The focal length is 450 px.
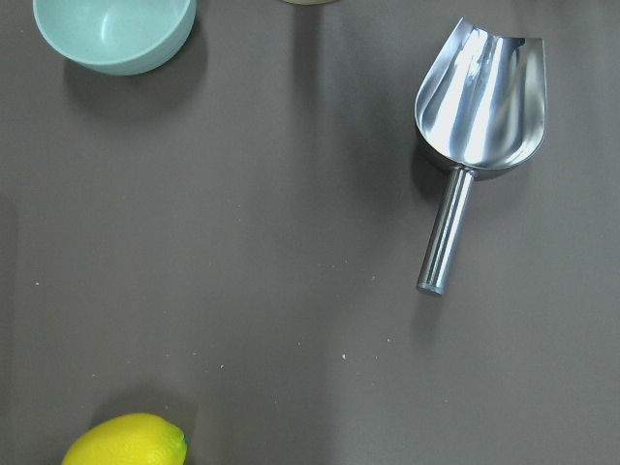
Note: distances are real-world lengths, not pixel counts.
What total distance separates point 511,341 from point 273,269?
19.3cm

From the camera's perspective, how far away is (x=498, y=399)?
33.7 centimetres

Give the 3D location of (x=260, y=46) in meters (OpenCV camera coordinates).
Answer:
(-0.046, -0.167, 0.403)

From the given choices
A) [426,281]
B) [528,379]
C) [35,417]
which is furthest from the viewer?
[35,417]

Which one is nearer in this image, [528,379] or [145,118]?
[528,379]

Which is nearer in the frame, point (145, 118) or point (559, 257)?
point (559, 257)

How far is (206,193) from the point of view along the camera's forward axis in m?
0.38

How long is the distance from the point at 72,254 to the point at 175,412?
160 mm

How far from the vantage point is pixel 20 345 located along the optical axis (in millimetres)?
372

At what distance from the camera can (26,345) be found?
37.2cm

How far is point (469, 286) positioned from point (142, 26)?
1.199 feet

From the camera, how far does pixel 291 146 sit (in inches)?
15.12

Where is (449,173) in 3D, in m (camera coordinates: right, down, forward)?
(0.102, -0.042, 0.329)

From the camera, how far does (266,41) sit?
15.87 inches

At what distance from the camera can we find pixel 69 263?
1.250ft

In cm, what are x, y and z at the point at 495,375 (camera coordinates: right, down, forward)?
(14.0, 11.0, 34.0)

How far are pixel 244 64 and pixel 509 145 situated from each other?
0.23 metres

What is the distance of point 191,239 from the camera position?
0.38 metres

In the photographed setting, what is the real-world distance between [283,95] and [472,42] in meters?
0.16

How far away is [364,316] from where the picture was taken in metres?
0.35

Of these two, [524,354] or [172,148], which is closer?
[524,354]

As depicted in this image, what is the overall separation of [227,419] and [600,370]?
0.938 ft

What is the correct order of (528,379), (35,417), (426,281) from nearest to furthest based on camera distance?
1. (426,281)
2. (528,379)
3. (35,417)
